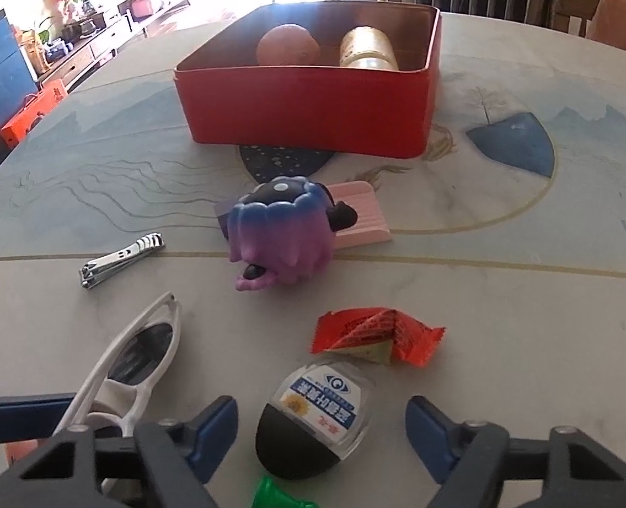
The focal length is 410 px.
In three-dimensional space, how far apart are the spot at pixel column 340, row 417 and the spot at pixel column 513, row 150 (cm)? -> approx. 23.1 cm
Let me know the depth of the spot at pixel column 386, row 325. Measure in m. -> approx. 0.164 m
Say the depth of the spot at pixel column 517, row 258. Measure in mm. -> approx. 205 mm
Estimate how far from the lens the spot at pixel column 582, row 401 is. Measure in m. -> approx. 0.147 m
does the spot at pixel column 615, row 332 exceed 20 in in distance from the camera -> no
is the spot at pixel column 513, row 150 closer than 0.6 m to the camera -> yes
